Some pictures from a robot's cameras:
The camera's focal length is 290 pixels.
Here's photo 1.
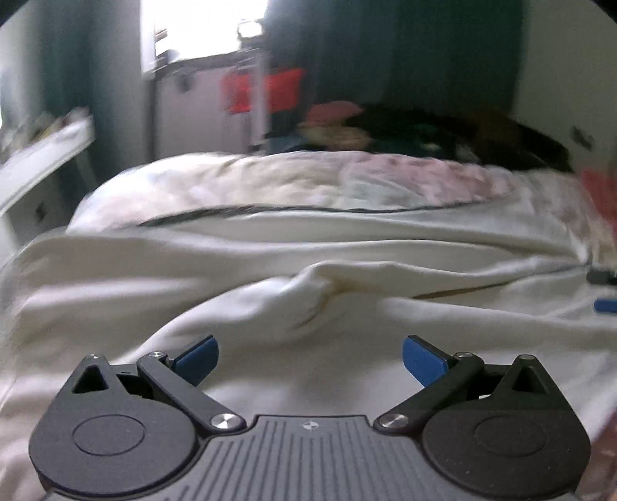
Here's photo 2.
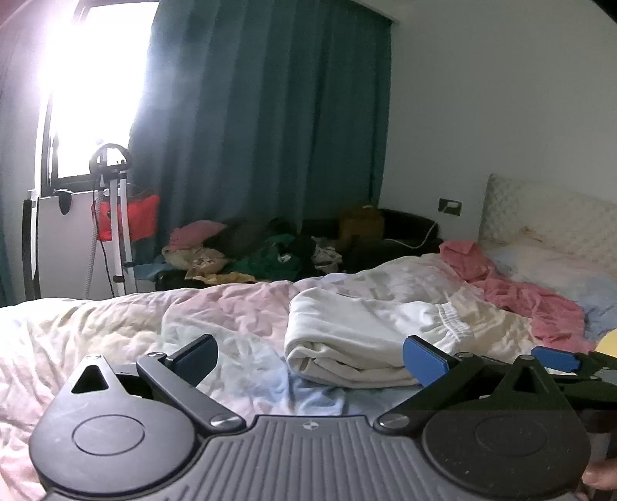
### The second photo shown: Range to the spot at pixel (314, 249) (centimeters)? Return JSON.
{"value_cm": 158.0}

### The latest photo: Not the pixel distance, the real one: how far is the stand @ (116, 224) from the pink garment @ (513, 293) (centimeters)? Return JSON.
{"value_cm": 160.0}

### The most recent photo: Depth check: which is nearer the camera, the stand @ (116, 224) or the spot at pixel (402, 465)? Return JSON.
{"value": "spot at pixel (402, 465)"}

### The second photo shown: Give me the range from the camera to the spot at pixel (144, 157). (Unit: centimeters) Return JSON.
{"value_cm": 128.4}

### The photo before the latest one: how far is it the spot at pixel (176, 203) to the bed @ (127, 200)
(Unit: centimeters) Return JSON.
{"value_cm": 9.5}

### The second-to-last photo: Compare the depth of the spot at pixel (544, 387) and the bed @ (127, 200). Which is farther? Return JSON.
{"value": "bed @ (127, 200)"}

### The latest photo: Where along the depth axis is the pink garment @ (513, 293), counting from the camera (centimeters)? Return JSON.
{"value_cm": 88.2}

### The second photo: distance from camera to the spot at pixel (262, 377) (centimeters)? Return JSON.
{"value_cm": 47.8}

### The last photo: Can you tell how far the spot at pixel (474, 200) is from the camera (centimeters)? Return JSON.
{"value_cm": 146.7}

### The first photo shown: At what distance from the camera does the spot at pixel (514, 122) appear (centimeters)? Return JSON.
{"value_cm": 124.5}

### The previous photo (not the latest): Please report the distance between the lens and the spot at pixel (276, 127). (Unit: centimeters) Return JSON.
{"value_cm": 135.0}

